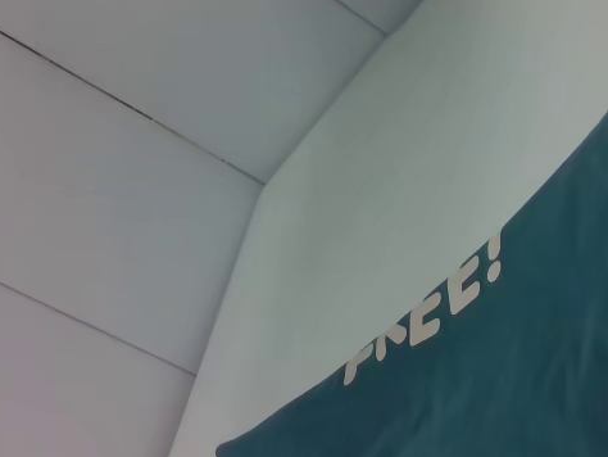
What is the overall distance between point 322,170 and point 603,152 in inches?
24.11

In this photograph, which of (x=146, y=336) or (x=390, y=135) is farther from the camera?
(x=146, y=336)

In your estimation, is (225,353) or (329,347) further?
(225,353)

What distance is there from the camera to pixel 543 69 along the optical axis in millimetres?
581

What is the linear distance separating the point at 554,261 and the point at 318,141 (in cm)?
73.9

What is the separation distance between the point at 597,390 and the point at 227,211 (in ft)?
3.207

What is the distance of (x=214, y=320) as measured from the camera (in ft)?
3.881

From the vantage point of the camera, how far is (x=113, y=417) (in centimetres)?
104.7

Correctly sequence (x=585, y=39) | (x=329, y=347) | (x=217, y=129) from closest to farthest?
(x=585, y=39) → (x=329, y=347) → (x=217, y=129)

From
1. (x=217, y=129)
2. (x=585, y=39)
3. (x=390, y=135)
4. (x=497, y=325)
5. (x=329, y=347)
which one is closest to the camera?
(x=497, y=325)

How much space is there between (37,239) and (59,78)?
10.76 inches

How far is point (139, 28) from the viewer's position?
1141 mm

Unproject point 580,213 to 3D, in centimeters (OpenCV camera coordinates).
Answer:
(15.9, -0.8, 44.0)

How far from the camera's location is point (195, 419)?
98.4cm

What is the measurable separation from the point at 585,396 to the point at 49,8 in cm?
100.5

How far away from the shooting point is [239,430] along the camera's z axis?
2.652ft

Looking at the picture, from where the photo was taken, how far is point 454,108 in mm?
711

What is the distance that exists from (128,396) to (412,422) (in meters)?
0.659

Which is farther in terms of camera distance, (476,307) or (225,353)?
(225,353)

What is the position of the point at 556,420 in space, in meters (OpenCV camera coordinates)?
(0.121, 0.092, 0.369)

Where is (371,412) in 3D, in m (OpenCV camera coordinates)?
(0.048, 0.130, 0.548)

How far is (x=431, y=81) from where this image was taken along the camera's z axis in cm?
81.5

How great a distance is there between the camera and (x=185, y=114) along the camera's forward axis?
1.252 metres
